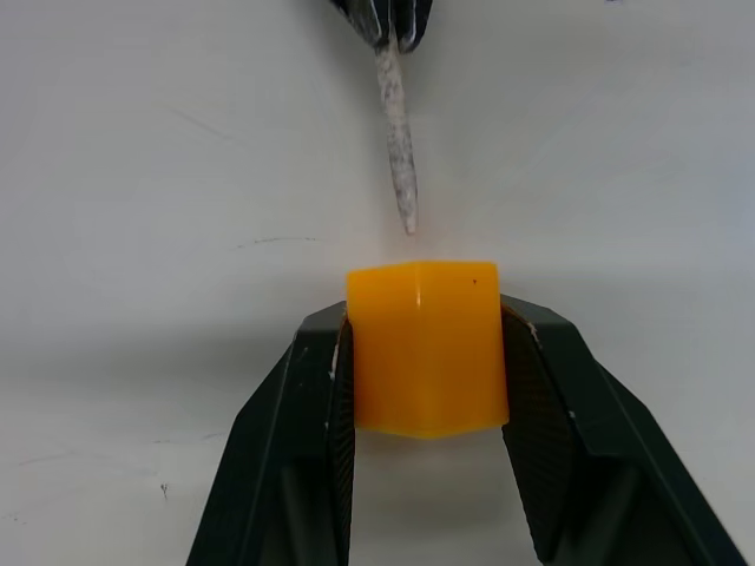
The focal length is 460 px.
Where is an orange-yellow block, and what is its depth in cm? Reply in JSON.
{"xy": [422, 317], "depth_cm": 7.8}
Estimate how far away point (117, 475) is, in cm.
9.4
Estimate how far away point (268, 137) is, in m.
0.106
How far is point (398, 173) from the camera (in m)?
0.103
